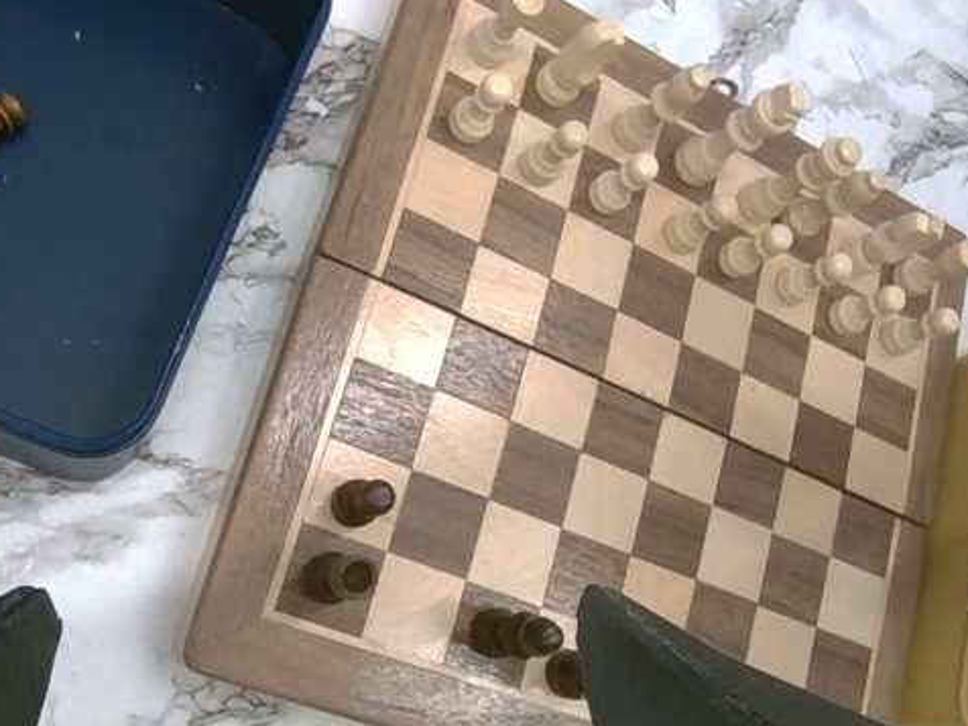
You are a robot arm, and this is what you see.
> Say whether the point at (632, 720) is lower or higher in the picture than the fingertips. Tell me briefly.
The point at (632, 720) is lower in the picture.
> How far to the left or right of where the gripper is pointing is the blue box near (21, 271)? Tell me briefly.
10.2 cm left, roughly.
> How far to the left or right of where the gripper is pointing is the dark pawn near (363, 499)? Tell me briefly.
1.0 cm right, roughly.
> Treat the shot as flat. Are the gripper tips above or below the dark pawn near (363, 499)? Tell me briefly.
In the shot, the gripper tips are below the dark pawn near (363, 499).
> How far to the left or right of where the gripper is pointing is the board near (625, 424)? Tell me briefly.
11.0 cm right, roughly.
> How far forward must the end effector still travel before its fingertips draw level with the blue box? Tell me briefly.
16.2 cm along the approach axis.
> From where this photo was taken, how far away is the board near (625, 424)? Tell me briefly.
About 33.1 cm.
